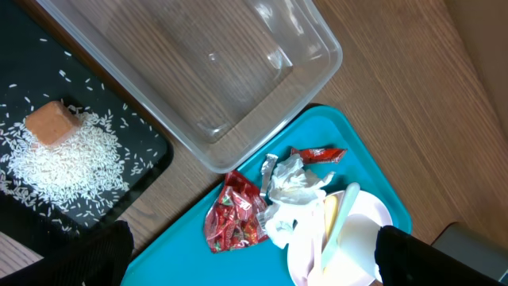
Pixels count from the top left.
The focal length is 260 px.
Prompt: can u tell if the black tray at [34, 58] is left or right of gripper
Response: Left

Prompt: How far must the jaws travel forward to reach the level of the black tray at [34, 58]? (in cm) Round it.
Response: Approximately 22 cm

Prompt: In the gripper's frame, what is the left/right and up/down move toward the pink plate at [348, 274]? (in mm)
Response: Right 155 mm and down 309 mm

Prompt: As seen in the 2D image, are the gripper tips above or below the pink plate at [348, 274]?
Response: Above

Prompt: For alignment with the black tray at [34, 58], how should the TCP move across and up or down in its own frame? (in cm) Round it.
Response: Left 24 cm and up 3 cm

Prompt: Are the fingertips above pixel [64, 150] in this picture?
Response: No

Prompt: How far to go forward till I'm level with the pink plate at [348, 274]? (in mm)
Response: Approximately 216 mm

